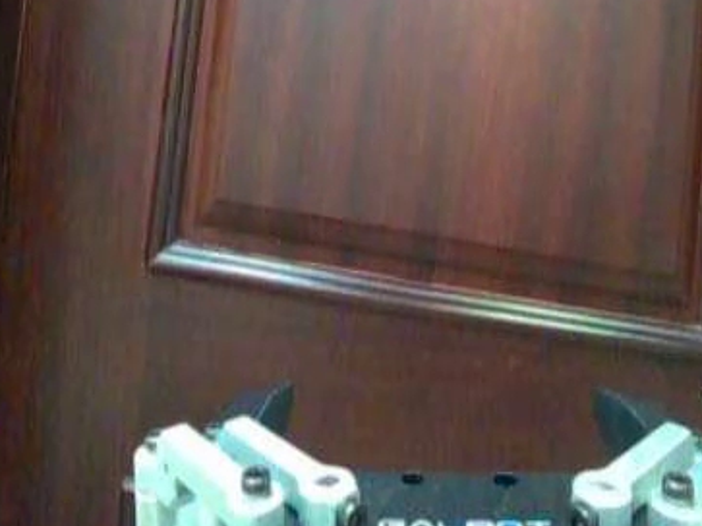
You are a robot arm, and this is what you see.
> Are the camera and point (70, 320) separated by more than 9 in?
yep
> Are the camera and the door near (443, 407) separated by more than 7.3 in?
yep
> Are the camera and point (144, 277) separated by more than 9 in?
yep
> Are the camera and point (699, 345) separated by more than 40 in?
nope
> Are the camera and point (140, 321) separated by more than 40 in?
nope
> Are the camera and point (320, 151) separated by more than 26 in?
nope
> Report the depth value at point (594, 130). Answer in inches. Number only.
17.6
